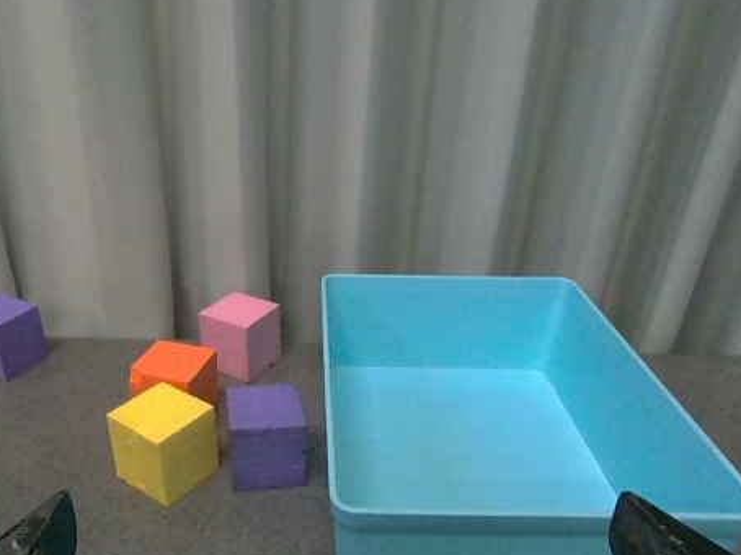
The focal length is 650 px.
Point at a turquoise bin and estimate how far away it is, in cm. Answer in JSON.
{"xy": [495, 413], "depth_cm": 60.5}
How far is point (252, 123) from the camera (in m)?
0.626
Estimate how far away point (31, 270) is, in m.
0.727
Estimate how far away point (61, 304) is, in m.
0.742
